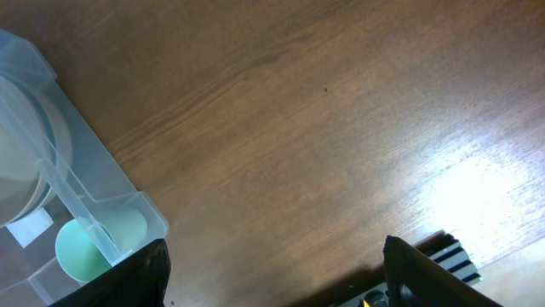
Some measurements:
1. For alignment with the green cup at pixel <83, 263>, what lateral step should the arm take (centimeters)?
I'd say 23.3 cm left.
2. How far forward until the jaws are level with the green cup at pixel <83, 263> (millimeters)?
Approx. 179 mm.
